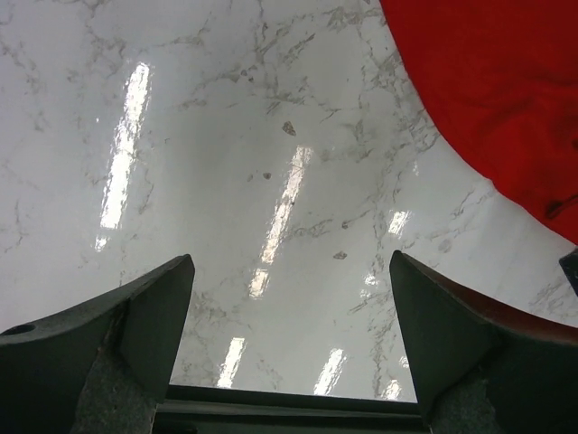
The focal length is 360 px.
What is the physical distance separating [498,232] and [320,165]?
176mm

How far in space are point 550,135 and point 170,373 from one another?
0.29 meters

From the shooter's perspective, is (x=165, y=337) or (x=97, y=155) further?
(x=97, y=155)

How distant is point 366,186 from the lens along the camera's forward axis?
25.7cm

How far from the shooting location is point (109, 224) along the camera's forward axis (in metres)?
0.22

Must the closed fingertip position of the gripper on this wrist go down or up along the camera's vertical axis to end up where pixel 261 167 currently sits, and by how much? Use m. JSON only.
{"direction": "up", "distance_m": 0.052}

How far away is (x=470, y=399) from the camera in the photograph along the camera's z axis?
82 millimetres

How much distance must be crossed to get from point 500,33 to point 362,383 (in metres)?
0.30

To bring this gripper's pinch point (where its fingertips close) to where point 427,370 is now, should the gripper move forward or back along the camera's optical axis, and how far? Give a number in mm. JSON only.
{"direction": "back", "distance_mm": 40}

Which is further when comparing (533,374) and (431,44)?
(431,44)

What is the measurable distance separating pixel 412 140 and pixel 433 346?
0.591 ft

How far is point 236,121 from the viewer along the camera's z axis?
21.9cm

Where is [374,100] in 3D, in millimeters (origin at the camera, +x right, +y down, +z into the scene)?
(54, -78, 235)

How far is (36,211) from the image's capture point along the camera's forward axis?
21.0cm

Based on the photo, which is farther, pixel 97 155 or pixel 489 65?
pixel 489 65

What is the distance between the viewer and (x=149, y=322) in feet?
0.34

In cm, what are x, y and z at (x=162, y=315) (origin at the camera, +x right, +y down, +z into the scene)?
(-4.3, 3.1, 11.4)

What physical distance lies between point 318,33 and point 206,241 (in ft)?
0.50

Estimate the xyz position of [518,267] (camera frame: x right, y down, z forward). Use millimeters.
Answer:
(208, 45, 324)

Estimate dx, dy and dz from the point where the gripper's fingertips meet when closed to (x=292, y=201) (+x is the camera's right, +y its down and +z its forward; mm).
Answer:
(0, -31, 98)

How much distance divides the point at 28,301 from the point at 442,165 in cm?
30.3

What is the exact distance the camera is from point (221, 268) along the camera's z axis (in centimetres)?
25.3

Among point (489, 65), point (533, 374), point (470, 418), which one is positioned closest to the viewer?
point (533, 374)

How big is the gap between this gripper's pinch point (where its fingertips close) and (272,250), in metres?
0.11

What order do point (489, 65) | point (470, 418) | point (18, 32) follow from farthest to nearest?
1. point (489, 65)
2. point (18, 32)
3. point (470, 418)

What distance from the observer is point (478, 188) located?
28.1cm

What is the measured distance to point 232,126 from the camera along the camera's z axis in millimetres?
220
